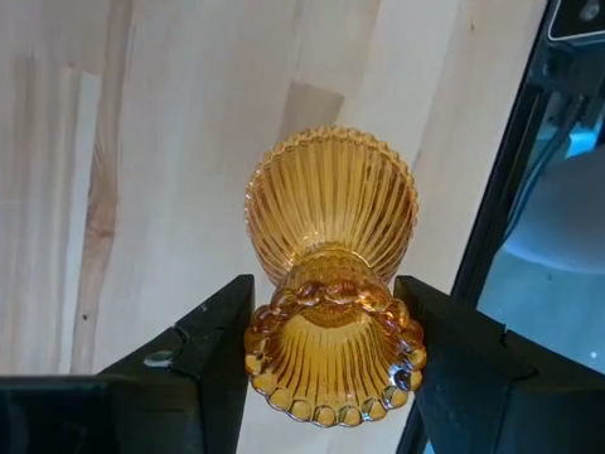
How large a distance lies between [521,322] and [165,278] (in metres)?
1.378

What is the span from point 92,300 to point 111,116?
0.104 metres

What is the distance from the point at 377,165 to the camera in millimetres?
147

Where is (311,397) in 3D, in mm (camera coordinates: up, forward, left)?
(-40, 94, -2)

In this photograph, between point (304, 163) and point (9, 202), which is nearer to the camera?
point (304, 163)

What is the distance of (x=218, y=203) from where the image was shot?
0.749 feet

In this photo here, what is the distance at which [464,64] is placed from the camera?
234mm

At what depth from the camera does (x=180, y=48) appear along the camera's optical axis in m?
0.204

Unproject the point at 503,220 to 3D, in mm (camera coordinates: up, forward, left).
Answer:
(4, 265, -128)

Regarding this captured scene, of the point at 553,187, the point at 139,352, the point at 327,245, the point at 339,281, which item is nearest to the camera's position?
the point at 139,352

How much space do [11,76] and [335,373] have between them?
208 millimetres

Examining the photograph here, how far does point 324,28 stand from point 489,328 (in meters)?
0.187

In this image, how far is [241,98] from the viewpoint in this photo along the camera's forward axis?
0.216 m

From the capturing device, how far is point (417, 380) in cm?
8.7

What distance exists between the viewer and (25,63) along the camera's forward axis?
19.3 centimetres

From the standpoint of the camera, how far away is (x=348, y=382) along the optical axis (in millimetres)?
96

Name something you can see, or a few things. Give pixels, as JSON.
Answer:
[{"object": "ribbed amber glass candle holder", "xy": [332, 233]}]

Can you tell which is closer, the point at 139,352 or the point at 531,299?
the point at 139,352
